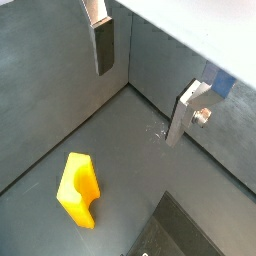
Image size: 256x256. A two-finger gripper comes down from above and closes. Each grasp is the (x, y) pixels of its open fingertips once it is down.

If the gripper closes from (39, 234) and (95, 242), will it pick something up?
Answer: No

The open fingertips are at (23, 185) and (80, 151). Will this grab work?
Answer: No

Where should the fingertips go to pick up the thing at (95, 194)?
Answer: [[55, 215], [99, 162]]

